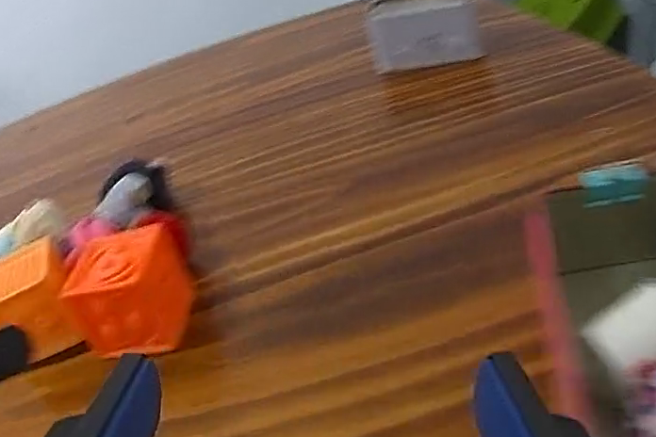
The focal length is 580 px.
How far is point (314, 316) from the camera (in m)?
0.31
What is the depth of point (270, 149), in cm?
48.9
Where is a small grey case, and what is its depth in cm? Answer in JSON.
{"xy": [418, 26], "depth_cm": 53.3}
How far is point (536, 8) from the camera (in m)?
1.24
